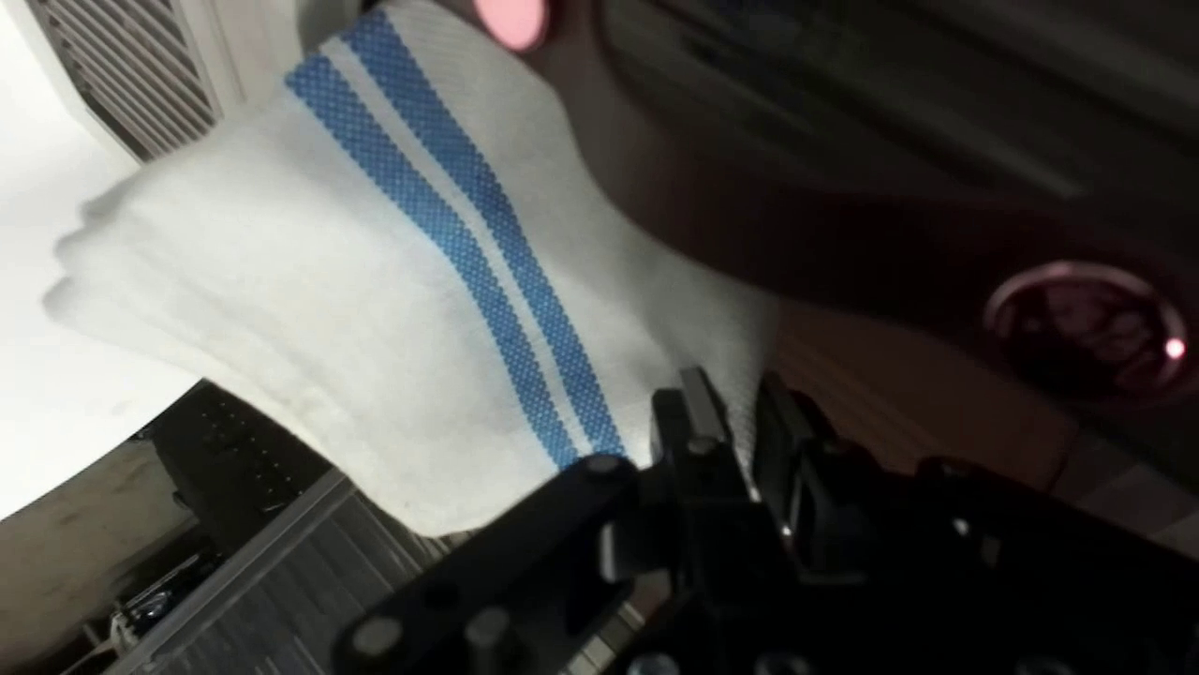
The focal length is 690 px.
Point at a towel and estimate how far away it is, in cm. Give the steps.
Position in the image: (394, 272)
Opposite edges: (338, 467), (556, 95)
Size in pixels = sqrt((556 - 338)**2 + (467 - 95)**2) = 431 px
Actual size ~ 11.5 cm
Depth = focal length * actual size / size in pixels = 690 * 11.5 / 431 = 18.4 cm
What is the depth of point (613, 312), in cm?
17.5
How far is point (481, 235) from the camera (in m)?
0.175
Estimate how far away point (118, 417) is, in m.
0.588
